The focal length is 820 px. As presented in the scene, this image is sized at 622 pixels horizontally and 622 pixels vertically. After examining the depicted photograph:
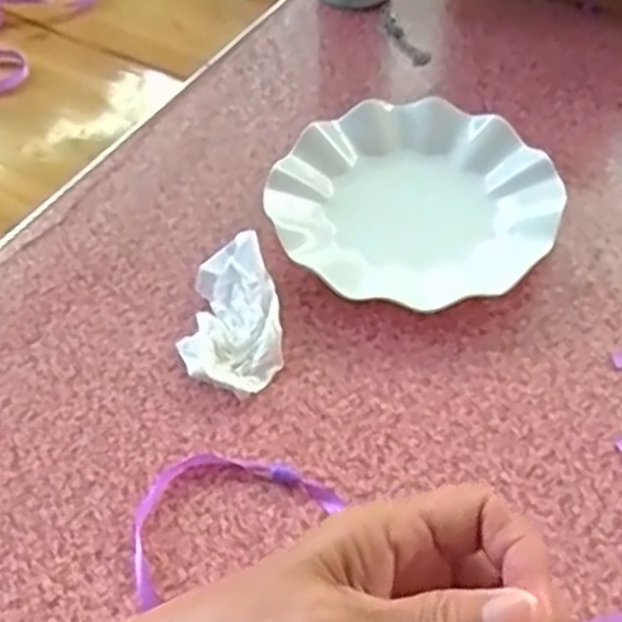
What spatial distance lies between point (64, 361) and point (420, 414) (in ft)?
0.704

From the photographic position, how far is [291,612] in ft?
0.818

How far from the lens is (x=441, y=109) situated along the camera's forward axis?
579 mm

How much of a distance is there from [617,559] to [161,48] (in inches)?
22.81

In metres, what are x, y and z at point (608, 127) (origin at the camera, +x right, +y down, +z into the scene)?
(0.219, -0.135, 0.599)

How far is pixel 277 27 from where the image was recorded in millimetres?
680

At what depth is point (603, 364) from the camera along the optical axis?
1.564 ft

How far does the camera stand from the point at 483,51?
2.149ft

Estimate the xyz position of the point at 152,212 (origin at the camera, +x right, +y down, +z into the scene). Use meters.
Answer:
(-0.108, -0.067, 0.561)

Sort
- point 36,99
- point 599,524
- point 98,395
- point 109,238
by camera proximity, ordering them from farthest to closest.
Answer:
point 36,99 → point 109,238 → point 98,395 → point 599,524

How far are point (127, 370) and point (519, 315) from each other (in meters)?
0.238

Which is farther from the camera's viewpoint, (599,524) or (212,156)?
(212,156)

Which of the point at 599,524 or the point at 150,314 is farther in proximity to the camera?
the point at 150,314

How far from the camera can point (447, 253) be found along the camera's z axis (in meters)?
0.530

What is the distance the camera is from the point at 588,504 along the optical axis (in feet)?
1.397

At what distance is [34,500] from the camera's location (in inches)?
17.32

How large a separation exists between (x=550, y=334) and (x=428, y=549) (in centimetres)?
25.0

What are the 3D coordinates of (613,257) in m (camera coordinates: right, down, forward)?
(0.194, -0.035, 0.524)

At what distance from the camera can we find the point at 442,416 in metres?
0.461

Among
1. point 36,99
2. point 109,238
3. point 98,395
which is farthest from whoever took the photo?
point 36,99

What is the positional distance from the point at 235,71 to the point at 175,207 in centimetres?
14.8

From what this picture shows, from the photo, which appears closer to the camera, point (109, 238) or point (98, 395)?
point (98, 395)

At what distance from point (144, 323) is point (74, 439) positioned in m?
0.085
